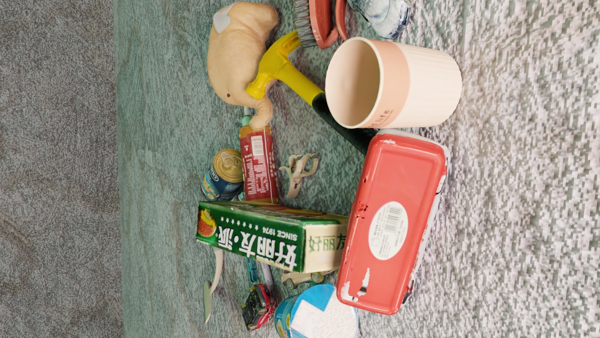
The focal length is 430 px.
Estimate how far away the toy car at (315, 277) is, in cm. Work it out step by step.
Edges: (282, 270), (335, 271)
Real size parallel to the image plane ~ 7.4 cm
Size in pixels = sqrt((335 - 282)**2 + (271 - 270)**2) = 53 px
Distance = focal length * real size / size in pixels = 430 * 7.4 / 53 = 60.0 cm
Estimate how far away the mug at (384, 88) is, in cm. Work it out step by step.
Edges: (325, 83), (462, 83)
Real size parallel to the image plane ~ 13.7 cm
Size in pixels = 462 - 325 = 137 px
Distance = focal length * real size / size in pixels = 430 * 13.7 / 137 = 43.0 cm
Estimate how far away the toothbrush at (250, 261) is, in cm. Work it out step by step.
Edges: (242, 191), (268, 286)
Real size parallel to the image plane ~ 18.5 cm
Size in pixels = sqrt((268 - 242)**2 + (286 - 191)**2) = 98 px
Distance = focal length * real size / size in pixels = 430 * 18.5 / 98 = 81.2 cm
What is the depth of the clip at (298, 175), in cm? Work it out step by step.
Edges: (317, 155), (286, 195)
Real size parallel to the image plane ~ 7.9 cm
Size in pixels = sqrt((317 - 286)**2 + (195 - 155)**2) = 51 px
Distance = focal length * real size / size in pixels = 430 * 7.9 / 51 = 66.6 cm
